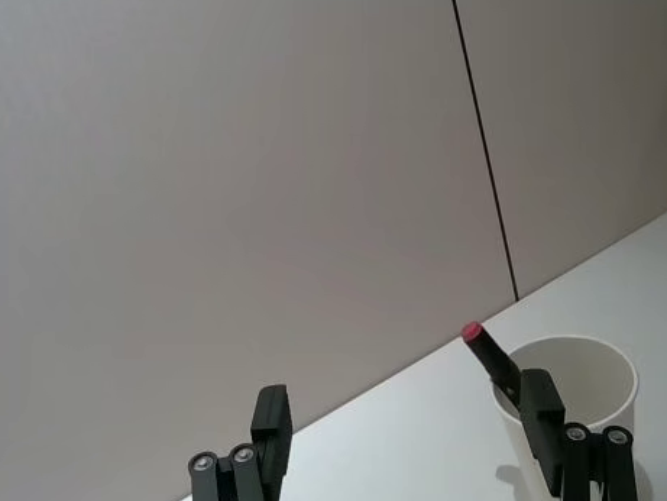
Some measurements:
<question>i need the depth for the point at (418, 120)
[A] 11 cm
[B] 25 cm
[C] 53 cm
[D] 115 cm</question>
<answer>[C]</answer>
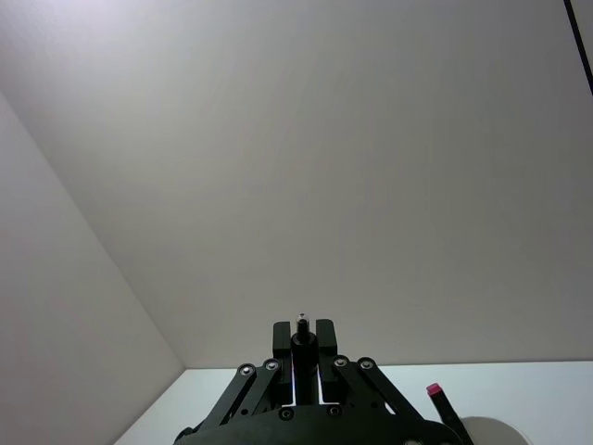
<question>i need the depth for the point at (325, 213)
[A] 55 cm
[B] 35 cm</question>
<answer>[A]</answer>
